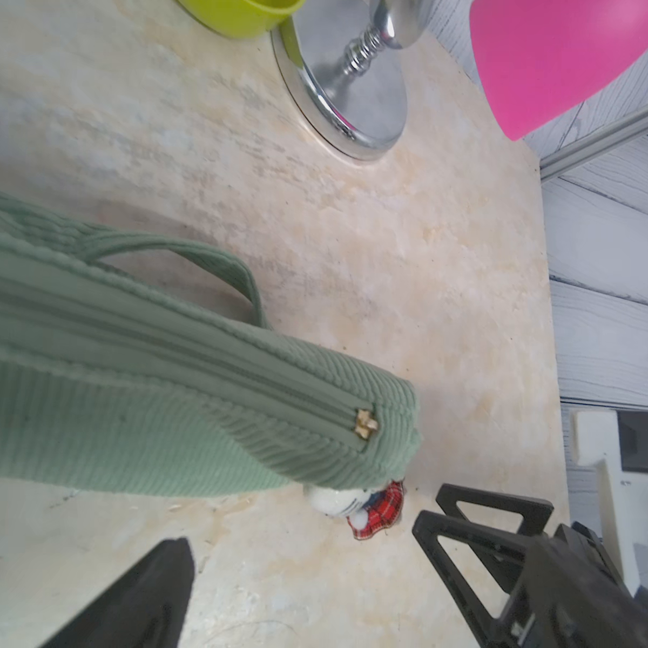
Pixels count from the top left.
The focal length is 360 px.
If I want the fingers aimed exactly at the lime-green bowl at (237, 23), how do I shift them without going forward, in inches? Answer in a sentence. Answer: The horizontal and vertical correction to target the lime-green bowl is 2.8 in left and 6.1 in up.
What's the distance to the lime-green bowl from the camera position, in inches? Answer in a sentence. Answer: The lime-green bowl is at a depth of 9.4 in.
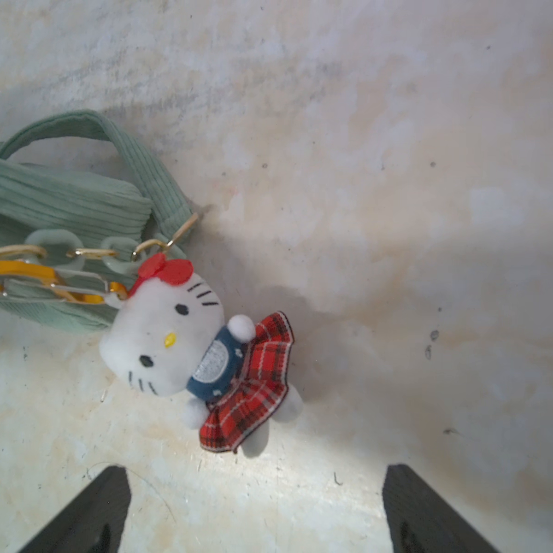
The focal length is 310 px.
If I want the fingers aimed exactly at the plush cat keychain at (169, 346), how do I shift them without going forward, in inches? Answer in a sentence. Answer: The horizontal and vertical correction to target the plush cat keychain is 1.3 in left and 0.6 in up.
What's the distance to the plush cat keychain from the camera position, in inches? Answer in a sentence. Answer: The plush cat keychain is at a depth of 4.7 in.
